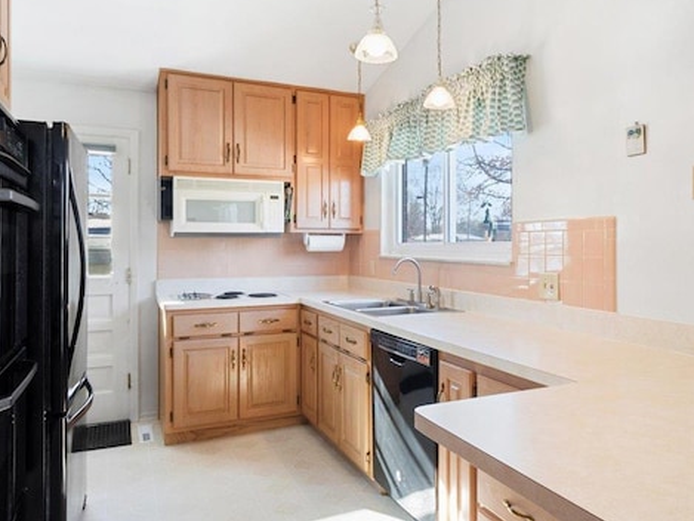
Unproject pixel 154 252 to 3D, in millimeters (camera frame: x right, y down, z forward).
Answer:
(-1343, -59, 3645)

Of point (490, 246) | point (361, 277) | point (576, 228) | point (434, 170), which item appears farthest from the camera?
point (361, 277)

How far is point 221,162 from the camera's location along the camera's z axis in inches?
136

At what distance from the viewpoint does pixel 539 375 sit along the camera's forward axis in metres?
1.49

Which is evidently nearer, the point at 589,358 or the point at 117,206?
the point at 589,358

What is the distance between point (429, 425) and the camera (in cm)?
108

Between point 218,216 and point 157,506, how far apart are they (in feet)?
5.83

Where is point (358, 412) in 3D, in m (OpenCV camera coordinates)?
(0.07, 0.79, 2.68)

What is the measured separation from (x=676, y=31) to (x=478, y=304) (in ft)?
4.83

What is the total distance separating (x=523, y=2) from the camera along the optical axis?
2.35 metres

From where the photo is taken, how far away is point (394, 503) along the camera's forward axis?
248cm

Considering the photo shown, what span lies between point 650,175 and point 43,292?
212 centimetres

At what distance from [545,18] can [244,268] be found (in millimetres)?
2569

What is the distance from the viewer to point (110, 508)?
248 cm

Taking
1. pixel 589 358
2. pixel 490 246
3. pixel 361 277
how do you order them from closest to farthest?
pixel 589 358
pixel 490 246
pixel 361 277

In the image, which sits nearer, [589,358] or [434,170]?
[589,358]

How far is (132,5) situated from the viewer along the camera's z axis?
110 inches

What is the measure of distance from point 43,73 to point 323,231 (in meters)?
2.07

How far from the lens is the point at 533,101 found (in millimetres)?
2301

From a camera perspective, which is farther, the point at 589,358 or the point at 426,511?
the point at 426,511

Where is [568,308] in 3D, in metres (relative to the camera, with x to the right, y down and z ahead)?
(0.93, 0.20, 2.11)

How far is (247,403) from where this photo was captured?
332 centimetres

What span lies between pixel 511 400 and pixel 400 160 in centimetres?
224
